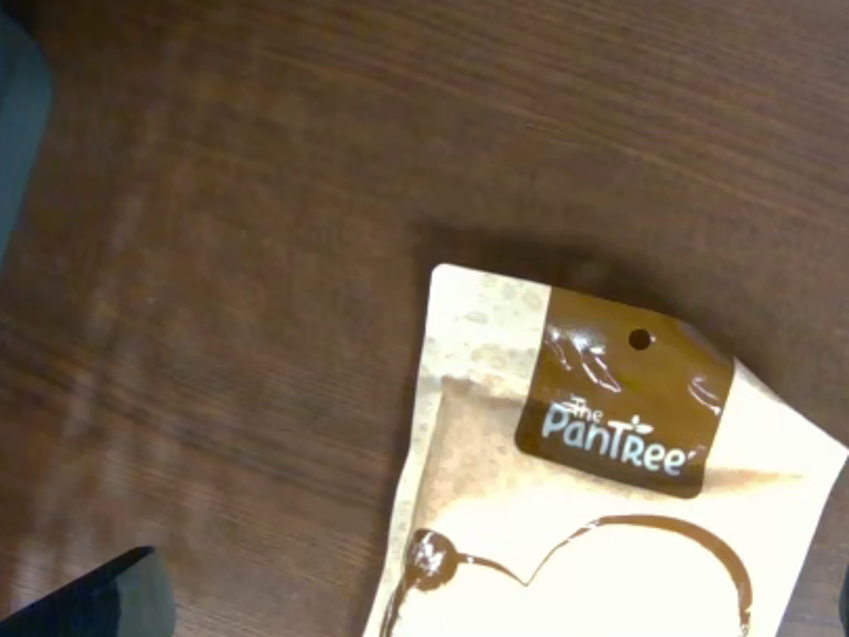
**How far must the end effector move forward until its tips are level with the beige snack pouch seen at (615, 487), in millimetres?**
128 millimetres from the fingertips.

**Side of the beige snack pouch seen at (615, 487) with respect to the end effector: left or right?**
Easy: right.

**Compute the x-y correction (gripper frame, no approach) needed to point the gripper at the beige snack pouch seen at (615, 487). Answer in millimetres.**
Go 38 millimetres right and 84 millimetres down.

